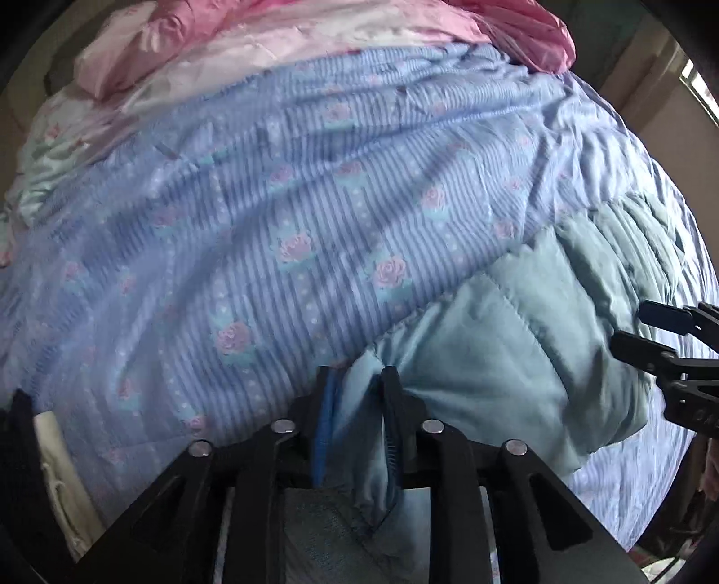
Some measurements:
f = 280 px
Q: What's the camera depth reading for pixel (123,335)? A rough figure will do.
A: 15 cm
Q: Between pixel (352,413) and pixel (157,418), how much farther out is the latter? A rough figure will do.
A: 4 cm
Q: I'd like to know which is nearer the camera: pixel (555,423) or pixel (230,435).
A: pixel (555,423)
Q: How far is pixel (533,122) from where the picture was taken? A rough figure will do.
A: 24 cm
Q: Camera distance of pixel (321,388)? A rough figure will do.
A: 9 cm
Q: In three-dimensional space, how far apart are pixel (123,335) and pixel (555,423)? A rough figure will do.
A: 28 cm
